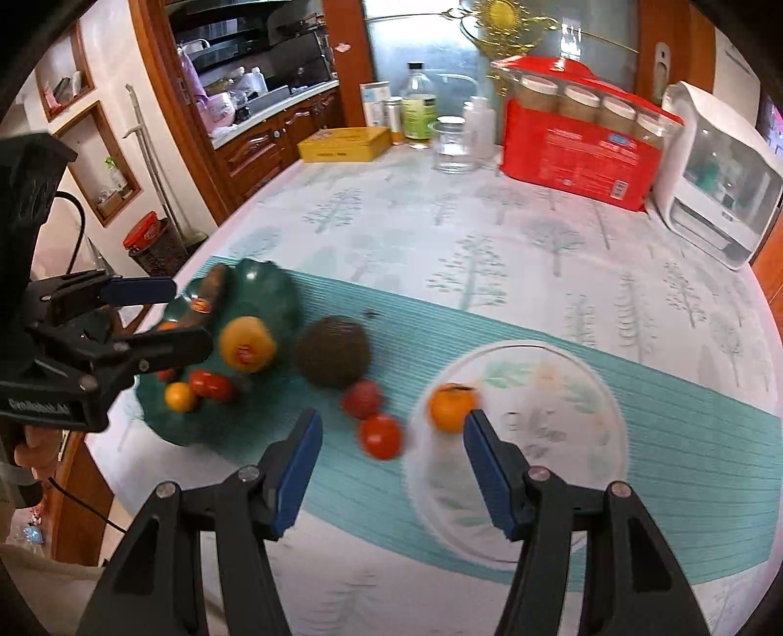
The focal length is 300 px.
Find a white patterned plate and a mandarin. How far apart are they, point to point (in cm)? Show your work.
White patterned plate: at (563, 441), depth ≈ 21.3 cm
Mandarin: at (451, 400), depth ≈ 21.5 cm
Difference across the image ≈ 10.9 cm
Depth difference = 21.5 − 21.3 = 0.2 cm
Distance = √(difference across the image² + depth difference²) = √(10.9² + 0.2²) = 10.9 cm
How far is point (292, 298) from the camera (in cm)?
30.1
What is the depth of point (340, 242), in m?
0.381
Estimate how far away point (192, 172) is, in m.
0.897
